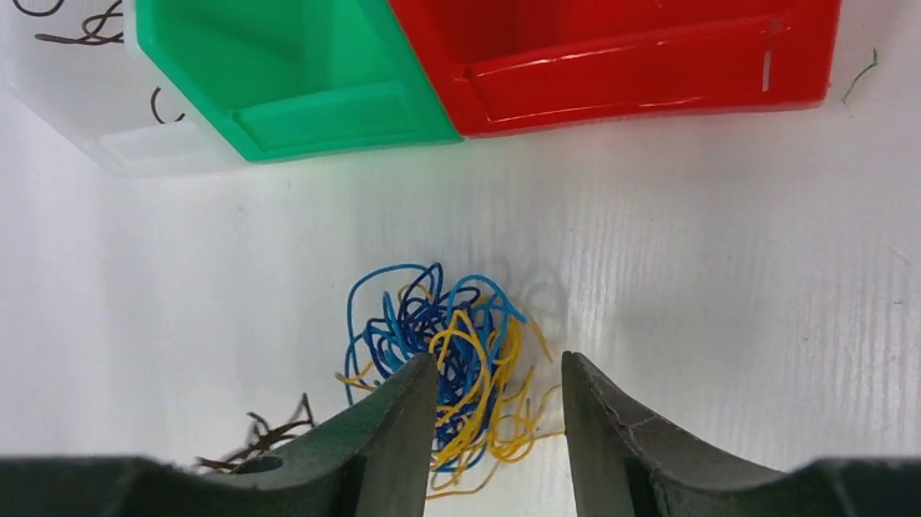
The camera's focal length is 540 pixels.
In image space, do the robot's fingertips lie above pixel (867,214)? No.
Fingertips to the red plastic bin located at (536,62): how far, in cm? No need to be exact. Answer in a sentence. Distance from the claw tips to the red plastic bin located at (536,62) is estimated at 9cm.
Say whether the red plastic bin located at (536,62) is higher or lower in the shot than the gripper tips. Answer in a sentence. The red plastic bin located at (536,62) is higher in the shot.
